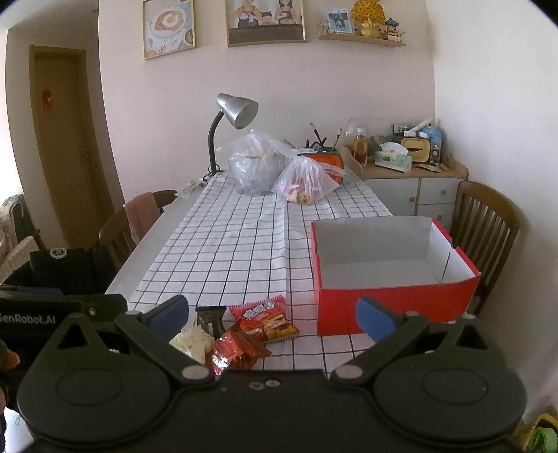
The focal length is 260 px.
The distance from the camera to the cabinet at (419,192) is 1.04 meters.
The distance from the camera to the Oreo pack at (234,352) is 0.32 meters.
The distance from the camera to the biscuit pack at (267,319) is 0.41 meters.
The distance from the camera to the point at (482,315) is 0.90 meters.
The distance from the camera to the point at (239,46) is 1.00 meters.
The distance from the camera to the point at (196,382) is 0.05 meters.
